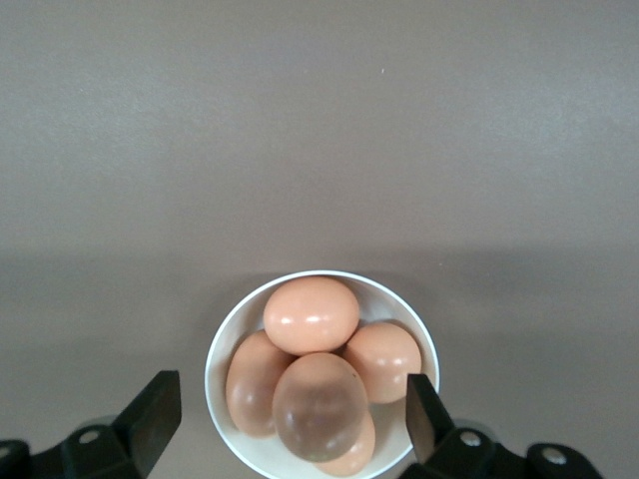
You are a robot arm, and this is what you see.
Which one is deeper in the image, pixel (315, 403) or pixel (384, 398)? pixel (384, 398)
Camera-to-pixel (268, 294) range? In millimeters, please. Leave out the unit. 205
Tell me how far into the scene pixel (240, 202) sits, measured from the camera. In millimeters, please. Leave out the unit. 226
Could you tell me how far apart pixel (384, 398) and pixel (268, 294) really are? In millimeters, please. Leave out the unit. 82
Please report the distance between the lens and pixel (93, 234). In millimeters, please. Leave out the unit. 226
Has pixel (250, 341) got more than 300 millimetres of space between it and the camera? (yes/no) No.
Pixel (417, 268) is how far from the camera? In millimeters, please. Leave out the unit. 234
